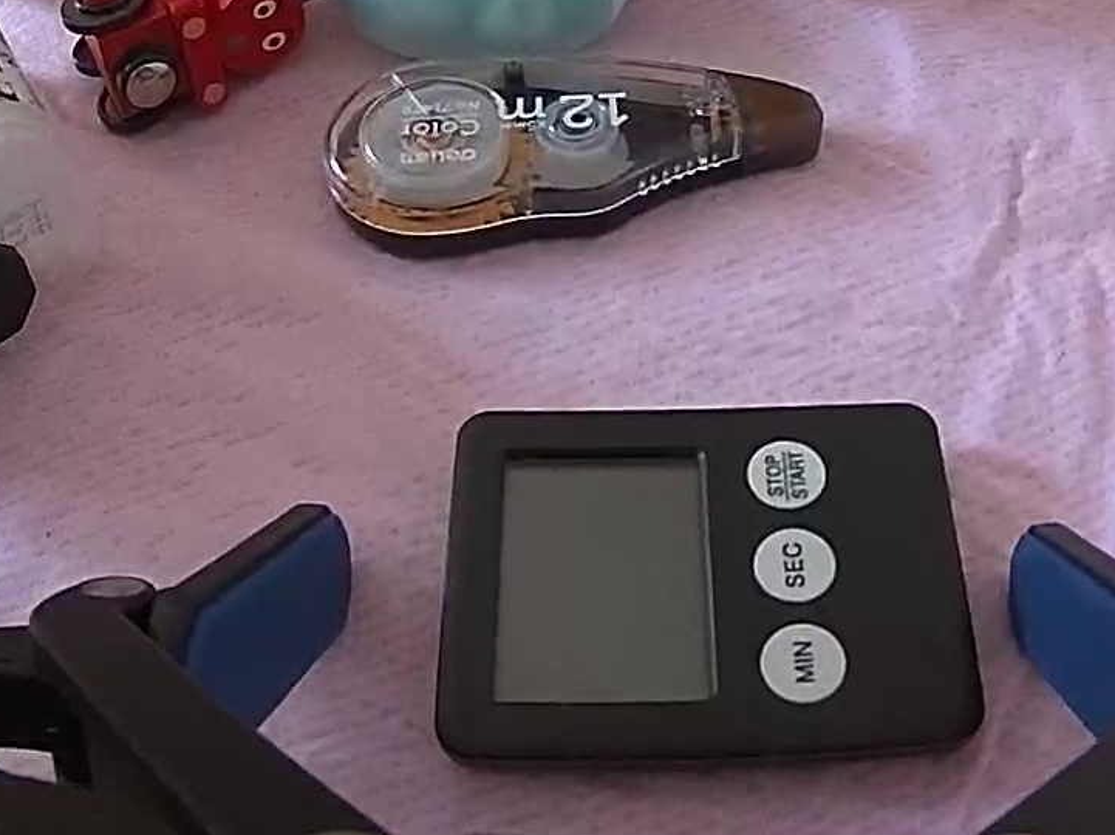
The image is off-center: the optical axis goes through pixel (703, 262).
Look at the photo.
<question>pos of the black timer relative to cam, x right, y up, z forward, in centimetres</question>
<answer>-0.2, -4.2, 14.6</answer>
